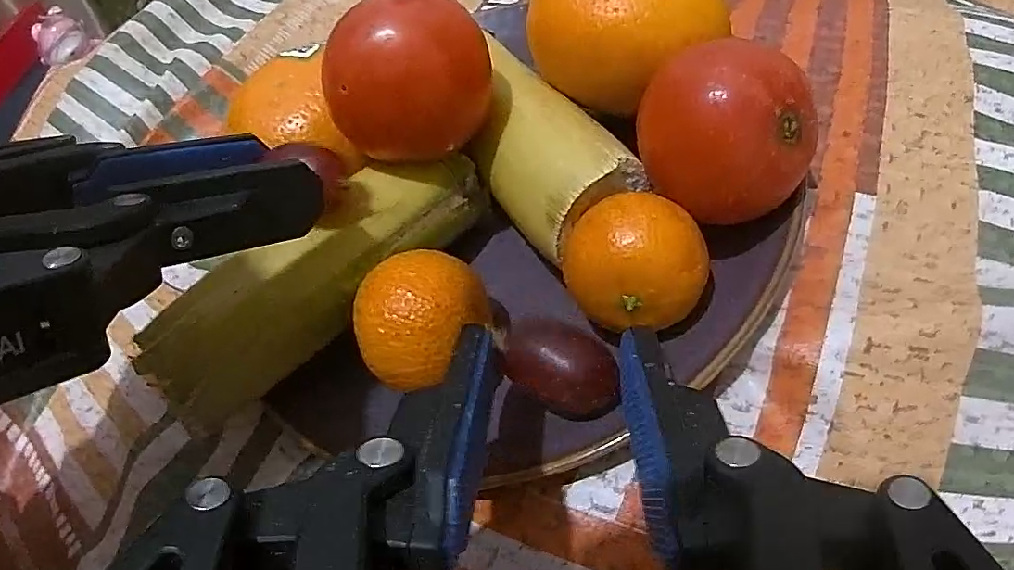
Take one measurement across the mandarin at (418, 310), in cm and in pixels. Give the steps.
Physical size ≈ 3.6 cm
Edge pixels: (368, 370), (461, 260)
Apparent size = sqrt((461 - 368)^2 + (370 - 260)^2) = 144 px
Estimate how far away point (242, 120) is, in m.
0.172
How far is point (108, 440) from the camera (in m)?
0.153
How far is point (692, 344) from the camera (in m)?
0.126
